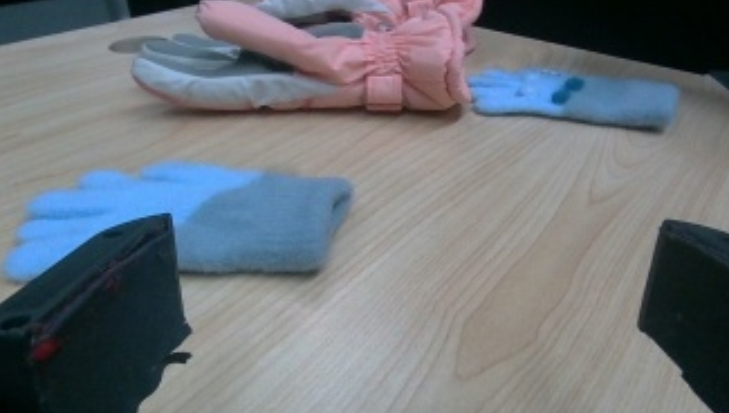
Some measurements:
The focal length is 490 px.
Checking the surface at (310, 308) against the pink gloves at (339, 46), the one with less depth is the surface at (310, 308).
